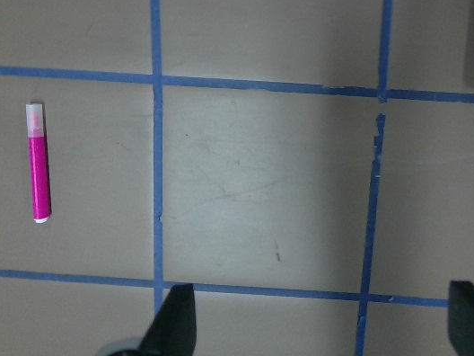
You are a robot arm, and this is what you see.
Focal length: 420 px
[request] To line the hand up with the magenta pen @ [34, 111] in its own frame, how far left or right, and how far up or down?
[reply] Left by 274 mm, up by 60 mm
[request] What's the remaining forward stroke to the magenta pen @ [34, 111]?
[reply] 277 mm
